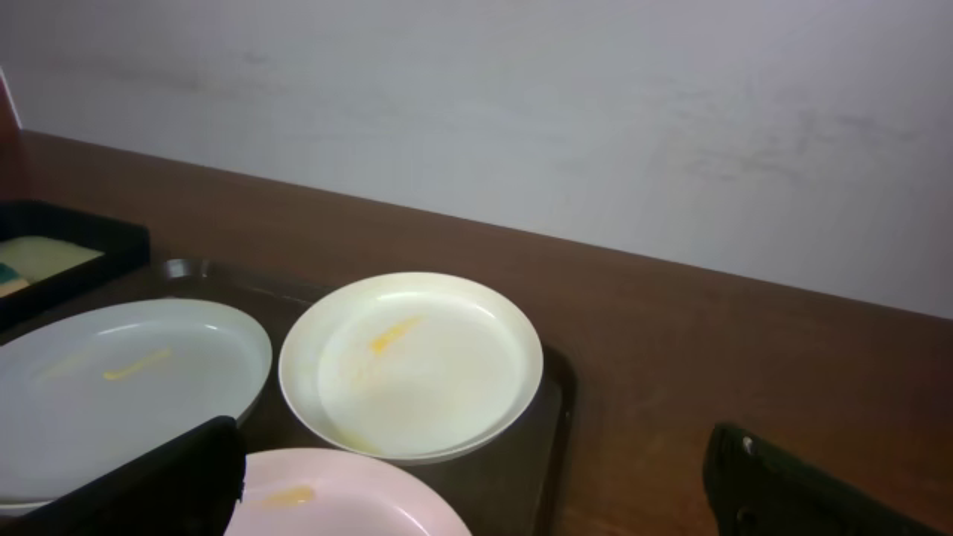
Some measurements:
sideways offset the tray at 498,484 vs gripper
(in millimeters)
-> right by 15 millimeters
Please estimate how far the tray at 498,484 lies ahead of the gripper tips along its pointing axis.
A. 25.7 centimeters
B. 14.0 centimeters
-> B
